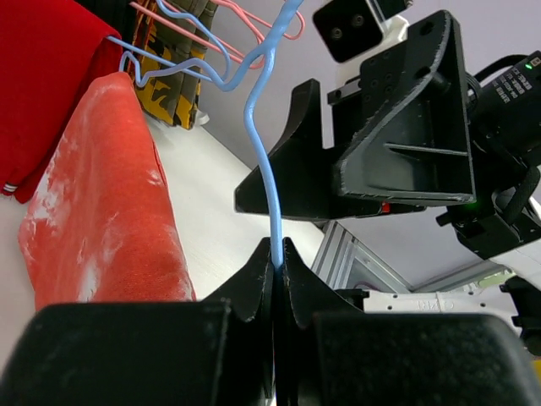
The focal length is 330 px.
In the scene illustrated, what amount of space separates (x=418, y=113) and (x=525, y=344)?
0.400 m

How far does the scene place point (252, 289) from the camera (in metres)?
0.089

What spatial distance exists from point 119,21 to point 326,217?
313 mm

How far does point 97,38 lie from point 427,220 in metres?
0.686

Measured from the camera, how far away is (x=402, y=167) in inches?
5.82

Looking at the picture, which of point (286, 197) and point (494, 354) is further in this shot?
point (286, 197)

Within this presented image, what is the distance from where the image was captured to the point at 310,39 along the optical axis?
0.599 metres

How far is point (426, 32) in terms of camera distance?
17.1 cm

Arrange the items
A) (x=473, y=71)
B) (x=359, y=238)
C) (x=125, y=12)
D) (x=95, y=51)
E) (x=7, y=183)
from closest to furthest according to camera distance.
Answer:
(x=95, y=51) → (x=125, y=12) → (x=7, y=183) → (x=473, y=71) → (x=359, y=238)

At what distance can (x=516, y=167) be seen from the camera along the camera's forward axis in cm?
23.0

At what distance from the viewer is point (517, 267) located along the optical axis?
324 mm

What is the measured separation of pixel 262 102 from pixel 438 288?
0.603 meters

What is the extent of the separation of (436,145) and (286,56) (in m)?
0.533

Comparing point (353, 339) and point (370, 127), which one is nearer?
point (353, 339)

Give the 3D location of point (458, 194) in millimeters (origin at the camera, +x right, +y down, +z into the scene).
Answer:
(86, -4, 153)

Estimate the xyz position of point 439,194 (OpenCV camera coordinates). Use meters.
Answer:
(0.074, -0.004, 0.148)

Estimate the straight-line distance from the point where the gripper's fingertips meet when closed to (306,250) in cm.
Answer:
57.3

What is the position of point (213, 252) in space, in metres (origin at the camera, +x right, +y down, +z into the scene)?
(-0.107, 0.085, 0.577)

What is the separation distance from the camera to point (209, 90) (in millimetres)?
729

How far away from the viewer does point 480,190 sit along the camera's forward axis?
0.251 metres

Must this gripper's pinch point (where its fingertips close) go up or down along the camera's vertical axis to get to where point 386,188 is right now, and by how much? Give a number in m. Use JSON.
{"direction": "up", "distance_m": 0.026}

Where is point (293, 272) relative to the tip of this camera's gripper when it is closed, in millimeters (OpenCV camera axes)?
(5, 2, -48)

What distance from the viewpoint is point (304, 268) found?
10.6 centimetres

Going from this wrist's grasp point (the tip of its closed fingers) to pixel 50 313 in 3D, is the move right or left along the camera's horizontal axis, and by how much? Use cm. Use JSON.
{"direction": "left", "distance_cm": 2.5}

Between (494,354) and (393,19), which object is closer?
(494,354)

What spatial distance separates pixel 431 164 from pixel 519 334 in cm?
37.9

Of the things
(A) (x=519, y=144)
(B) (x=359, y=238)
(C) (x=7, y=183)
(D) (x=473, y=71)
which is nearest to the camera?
(A) (x=519, y=144)
